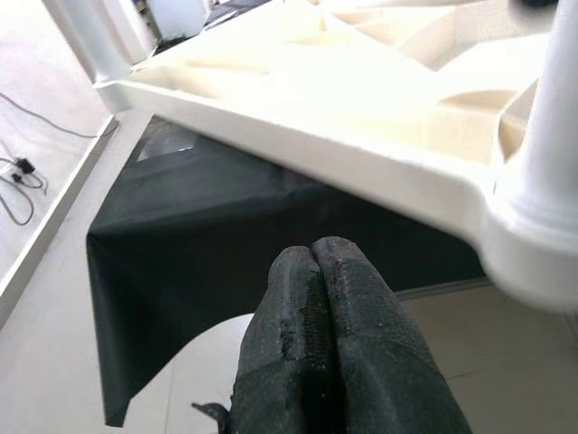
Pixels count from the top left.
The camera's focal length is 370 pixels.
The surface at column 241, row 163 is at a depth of 29.0 cm.
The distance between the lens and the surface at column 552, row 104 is 11.2 cm.
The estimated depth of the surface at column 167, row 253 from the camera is 28.7 cm.
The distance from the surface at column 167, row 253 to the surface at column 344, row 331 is 24.8 cm.
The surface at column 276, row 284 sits 7.8 cm from the camera.
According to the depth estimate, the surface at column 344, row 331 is 6.3 cm from the camera.
